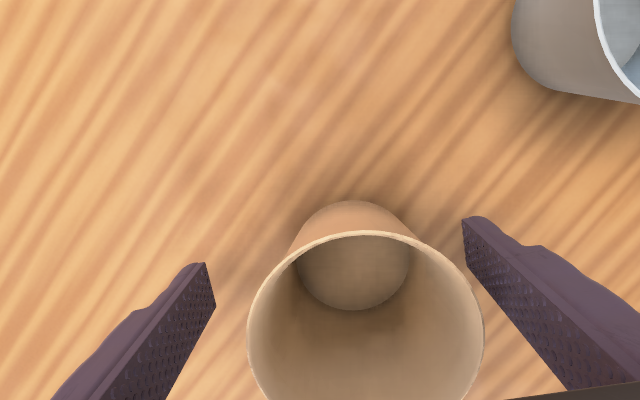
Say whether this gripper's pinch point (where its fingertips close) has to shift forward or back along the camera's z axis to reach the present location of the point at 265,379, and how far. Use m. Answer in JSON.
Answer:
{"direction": "back", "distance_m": 0.042}

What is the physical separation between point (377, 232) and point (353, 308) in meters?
0.112

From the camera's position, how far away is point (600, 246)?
237 millimetres

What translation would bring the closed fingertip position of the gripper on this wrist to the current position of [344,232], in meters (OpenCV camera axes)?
(0.001, -0.019, -0.059)

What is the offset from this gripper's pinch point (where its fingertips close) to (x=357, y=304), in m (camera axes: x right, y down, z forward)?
(0.014, 0.029, 0.039)

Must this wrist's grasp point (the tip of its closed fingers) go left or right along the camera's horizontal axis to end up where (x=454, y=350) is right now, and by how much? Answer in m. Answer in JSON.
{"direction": "right", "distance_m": 0.046}

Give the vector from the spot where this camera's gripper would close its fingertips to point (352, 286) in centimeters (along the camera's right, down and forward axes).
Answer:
(1.1, 1.8, 3.7)

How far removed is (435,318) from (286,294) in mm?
70

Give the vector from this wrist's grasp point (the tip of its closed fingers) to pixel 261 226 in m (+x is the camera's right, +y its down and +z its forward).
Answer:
(-0.039, -0.016, 0.033)

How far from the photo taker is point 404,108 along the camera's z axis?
0.730ft

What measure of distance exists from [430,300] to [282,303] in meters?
0.069

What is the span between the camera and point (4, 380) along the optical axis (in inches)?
10.46

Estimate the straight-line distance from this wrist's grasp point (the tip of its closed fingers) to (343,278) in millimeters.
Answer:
39

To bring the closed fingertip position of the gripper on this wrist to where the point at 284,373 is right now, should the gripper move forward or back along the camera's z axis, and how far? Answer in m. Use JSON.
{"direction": "back", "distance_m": 0.031}

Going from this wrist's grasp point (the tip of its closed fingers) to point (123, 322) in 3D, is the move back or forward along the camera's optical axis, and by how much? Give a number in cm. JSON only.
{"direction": "back", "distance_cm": 5.2}

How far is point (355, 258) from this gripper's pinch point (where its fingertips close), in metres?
0.035

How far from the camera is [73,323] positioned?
10.06 inches

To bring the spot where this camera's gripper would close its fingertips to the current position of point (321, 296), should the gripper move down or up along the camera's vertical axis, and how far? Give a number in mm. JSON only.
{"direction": "down", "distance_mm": 24}

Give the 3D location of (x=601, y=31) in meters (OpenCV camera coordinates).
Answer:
(0.084, -0.050, 0.130)

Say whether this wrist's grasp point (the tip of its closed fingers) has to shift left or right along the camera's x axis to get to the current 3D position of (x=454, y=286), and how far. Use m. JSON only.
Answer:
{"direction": "right", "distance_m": 0.043}
